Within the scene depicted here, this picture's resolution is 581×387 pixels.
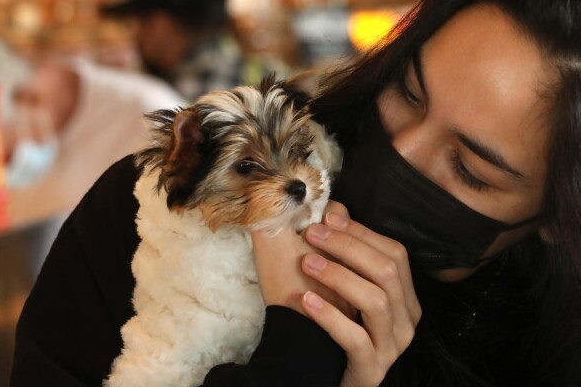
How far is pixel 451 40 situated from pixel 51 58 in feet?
11.2

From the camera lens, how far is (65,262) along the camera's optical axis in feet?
4.37

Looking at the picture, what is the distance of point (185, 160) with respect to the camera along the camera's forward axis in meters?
1.29

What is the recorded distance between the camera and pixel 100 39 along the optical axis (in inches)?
201

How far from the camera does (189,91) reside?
430 cm

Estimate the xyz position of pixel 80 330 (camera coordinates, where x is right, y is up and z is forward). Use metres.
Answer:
(-0.30, -0.20, 1.29)

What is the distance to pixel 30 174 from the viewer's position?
335 cm

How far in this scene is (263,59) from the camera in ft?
23.5

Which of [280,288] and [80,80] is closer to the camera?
[280,288]

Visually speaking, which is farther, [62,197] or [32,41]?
[32,41]

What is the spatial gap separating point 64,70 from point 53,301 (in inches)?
101

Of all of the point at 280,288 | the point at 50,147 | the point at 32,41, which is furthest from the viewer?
the point at 32,41

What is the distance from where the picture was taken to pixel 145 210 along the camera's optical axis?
1.31 m

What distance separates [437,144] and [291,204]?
0.26m

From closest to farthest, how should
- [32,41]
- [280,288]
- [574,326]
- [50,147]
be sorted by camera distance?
[280,288], [574,326], [50,147], [32,41]

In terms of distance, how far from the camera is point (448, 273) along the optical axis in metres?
1.55

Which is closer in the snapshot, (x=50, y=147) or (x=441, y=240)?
(x=441, y=240)

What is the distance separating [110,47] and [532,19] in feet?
13.2

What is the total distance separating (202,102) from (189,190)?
0.13 metres

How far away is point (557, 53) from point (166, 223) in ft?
2.05

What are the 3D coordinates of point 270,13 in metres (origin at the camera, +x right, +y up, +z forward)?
(-0.18, 1.65, 8.21)

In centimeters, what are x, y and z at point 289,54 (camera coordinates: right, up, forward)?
(-1, 142, 915)

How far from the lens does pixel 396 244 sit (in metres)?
1.25
